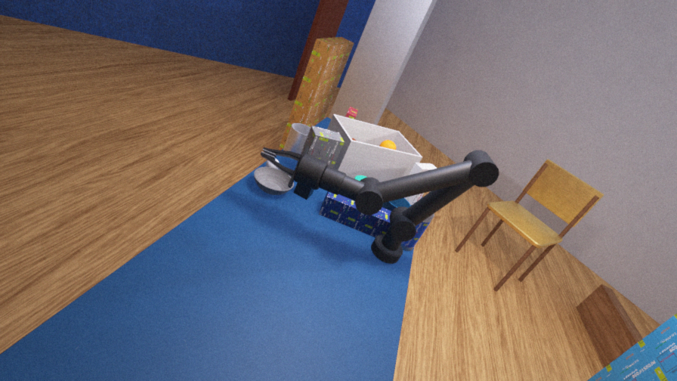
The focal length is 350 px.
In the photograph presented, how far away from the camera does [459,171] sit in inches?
32.68

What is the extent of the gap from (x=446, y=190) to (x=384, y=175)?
16.70 inches

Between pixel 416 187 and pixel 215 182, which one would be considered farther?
pixel 215 182

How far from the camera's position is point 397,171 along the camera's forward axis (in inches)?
50.67

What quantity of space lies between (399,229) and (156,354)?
595mm

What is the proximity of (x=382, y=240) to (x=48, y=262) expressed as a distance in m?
1.346

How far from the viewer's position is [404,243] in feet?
3.421

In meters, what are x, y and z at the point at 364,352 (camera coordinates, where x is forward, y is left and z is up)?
(0.705, -0.052, -0.324)

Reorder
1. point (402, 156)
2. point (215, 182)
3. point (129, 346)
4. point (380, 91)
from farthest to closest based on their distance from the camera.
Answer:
point (380, 91) > point (215, 182) > point (402, 156) > point (129, 346)

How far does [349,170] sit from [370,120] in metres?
1.572

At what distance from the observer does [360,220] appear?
1028 millimetres

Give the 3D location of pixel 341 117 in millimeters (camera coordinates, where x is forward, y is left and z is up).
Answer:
(1303, -13, 269)

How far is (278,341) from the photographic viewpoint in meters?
0.652

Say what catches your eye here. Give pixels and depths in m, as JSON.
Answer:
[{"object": "bowl", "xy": [272, 181], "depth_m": 1.074}, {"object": "box", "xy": [352, 217], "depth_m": 1.026}]

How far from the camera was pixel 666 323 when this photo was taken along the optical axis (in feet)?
5.006

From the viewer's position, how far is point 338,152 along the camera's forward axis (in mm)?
1114

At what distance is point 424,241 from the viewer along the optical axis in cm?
263.3

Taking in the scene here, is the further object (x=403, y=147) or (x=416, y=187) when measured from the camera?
(x=403, y=147)
